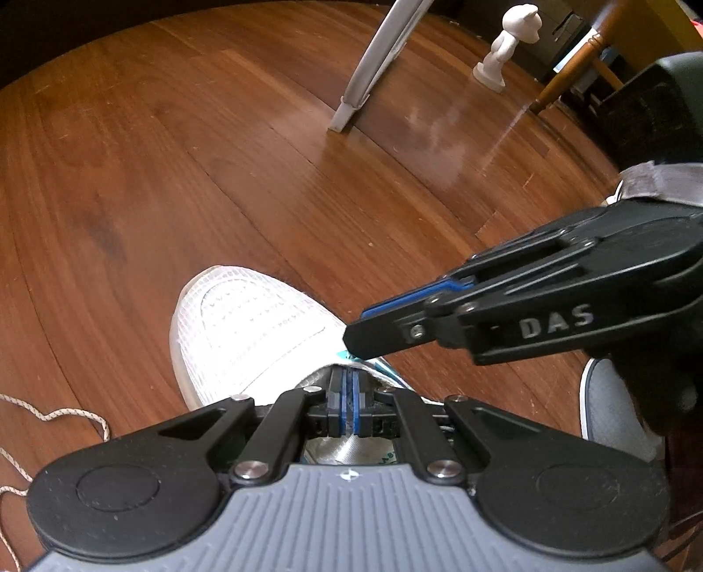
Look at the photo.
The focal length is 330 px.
1. What's the straight distance from the surface at 556,132 over to the surface at 527,45? Measure in meters. Digits only.
0.488
2. Estimate the camera's range to the surface at 338,389. Measure in meters. Digits only.
0.110
3. Need depth of the surface at 320,106 from the camera. Measure in meters. Digits only.
0.342
